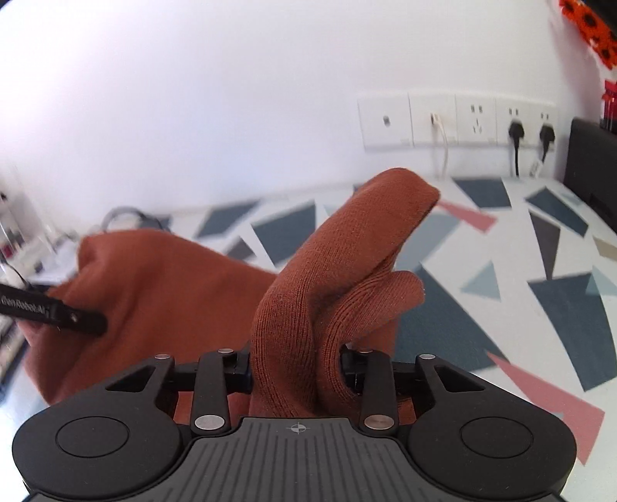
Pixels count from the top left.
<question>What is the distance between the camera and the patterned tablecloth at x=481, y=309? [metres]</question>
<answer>0.234 metres</answer>
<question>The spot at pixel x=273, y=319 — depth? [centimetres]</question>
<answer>9.5 centimetres</answer>
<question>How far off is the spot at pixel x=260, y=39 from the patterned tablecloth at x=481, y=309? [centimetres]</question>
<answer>48.5 centimetres</answer>
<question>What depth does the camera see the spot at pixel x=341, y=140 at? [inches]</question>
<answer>17.9 inches</answer>
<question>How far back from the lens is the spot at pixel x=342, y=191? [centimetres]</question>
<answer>47.9 centimetres</answer>
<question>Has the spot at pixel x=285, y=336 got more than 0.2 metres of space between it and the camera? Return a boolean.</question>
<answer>false</answer>
